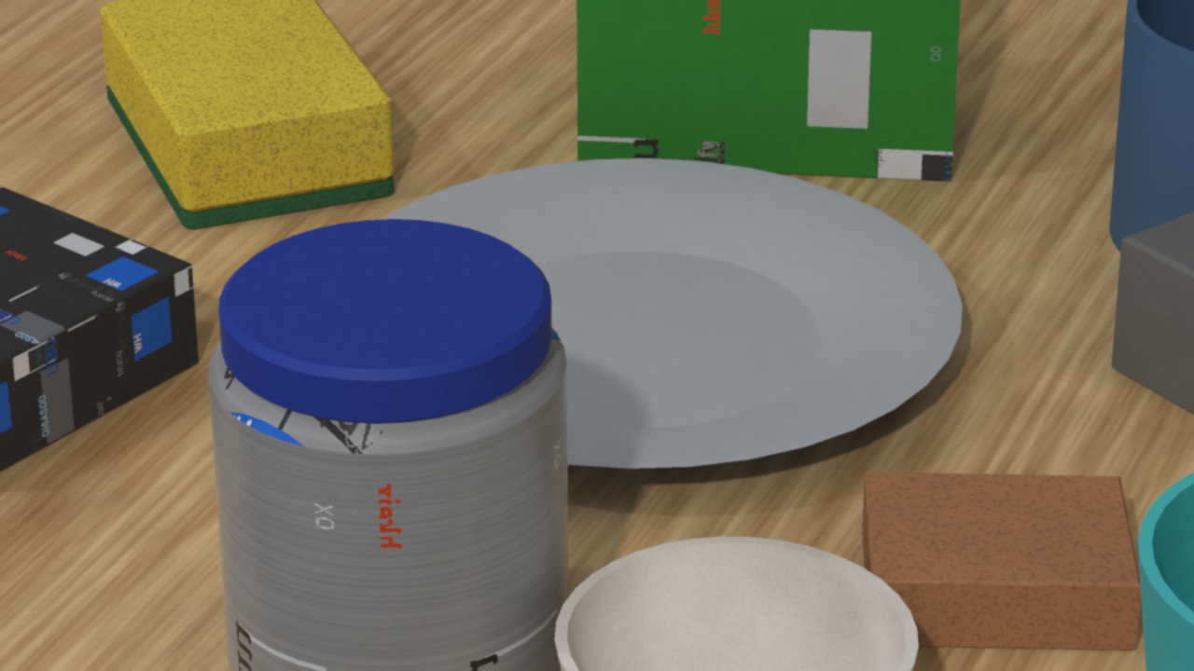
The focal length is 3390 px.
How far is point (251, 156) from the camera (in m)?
1.090
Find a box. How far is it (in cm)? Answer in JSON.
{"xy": [1006, 558], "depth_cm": 88.5}
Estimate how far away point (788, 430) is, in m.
0.958
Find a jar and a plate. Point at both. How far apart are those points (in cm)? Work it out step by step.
Jar: pixel (390, 453), depth ≈ 80.0 cm
Plate: pixel (715, 304), depth ≈ 104.3 cm
Difference in the image plane ≈ 9.3 cm
Depth difference = 104.3 - 80.0 = 24.3 cm
Straight-line distance = √(difference in the image plane² + depth difference²) = √(9.3² + 24.3²) = 26.0 cm
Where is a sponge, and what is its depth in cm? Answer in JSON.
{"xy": [246, 106], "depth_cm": 109.3}
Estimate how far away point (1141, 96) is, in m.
1.048
